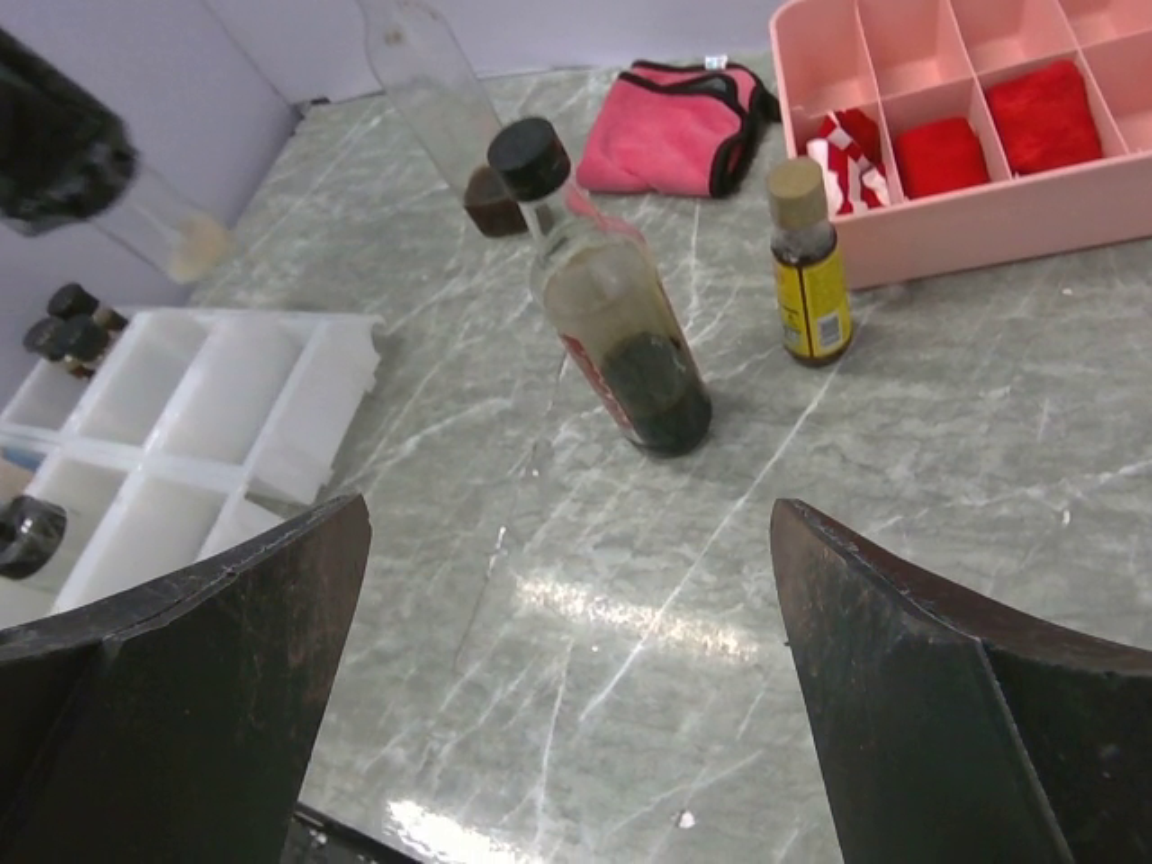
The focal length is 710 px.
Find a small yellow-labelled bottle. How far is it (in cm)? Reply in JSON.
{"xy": [805, 251], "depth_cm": 39.2}
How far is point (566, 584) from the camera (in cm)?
46.9
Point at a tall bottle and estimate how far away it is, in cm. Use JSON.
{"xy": [598, 288], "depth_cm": 34.6}
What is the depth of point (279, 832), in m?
0.110
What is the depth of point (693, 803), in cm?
38.1
